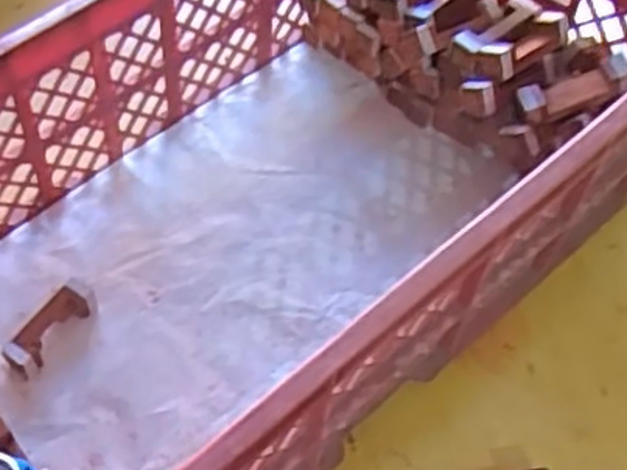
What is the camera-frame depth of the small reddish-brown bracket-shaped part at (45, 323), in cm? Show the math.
Opposite edges: (85, 292), (9, 371)
Actual span across the line of sight ≈ 8.1 cm
Apparent span = sqrt((85 - 9)^2 + (371 - 292)^2) = 110 px
Focal length ≈ 890 px
Distance from the camera = focal length * actual span / apparent span = 890 * 8.1 / 110 = 65.5 cm
